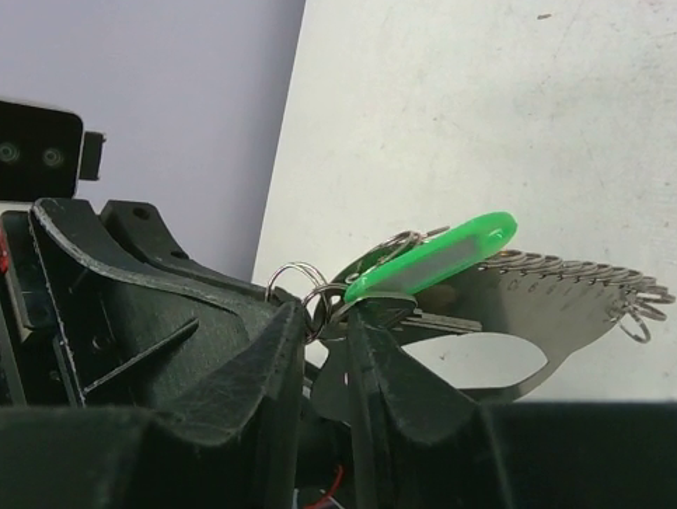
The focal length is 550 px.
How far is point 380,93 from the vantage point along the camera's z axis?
0.581 m

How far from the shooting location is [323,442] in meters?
0.528

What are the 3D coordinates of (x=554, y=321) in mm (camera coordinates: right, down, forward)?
(76, 24, 195)

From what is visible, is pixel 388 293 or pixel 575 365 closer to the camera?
pixel 388 293

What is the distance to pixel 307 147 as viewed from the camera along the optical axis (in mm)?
687

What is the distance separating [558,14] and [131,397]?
0.402 m

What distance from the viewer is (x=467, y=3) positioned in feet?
1.627

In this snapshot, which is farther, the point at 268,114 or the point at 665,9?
the point at 268,114

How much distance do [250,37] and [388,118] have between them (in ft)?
0.971

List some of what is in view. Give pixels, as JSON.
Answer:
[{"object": "small split ring", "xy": [295, 282]}]

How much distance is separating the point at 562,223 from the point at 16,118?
1.101 feet

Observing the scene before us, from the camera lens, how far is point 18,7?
589 mm

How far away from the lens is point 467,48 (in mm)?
488

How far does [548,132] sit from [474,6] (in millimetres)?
157

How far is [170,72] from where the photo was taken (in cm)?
69.4

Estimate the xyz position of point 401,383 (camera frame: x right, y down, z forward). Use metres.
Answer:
(0.010, 0.021, 0.090)

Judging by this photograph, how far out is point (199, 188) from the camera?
2.431 feet

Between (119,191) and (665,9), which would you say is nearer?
(665,9)
